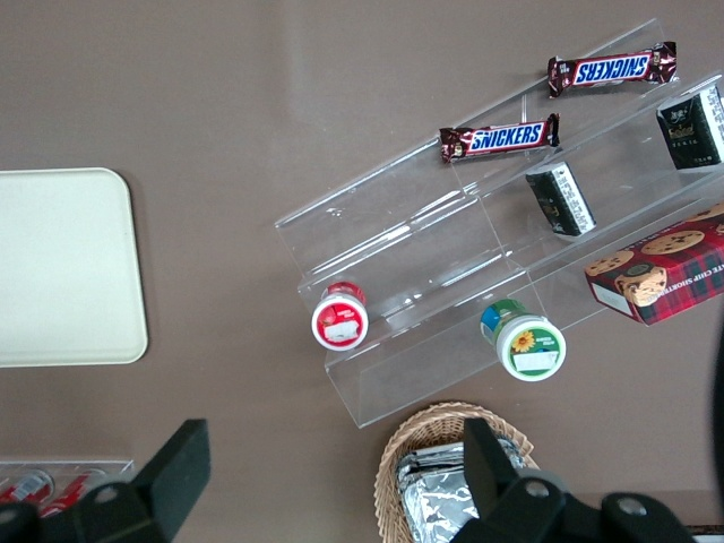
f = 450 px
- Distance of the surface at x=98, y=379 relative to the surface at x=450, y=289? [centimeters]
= 48.7
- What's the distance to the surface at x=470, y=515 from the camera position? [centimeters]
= 53.1
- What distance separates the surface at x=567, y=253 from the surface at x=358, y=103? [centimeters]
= 30.8
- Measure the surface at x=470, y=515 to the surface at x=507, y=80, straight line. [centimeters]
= 51.7
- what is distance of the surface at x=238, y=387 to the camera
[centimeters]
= 60.9
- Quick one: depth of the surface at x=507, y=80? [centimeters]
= 53.7
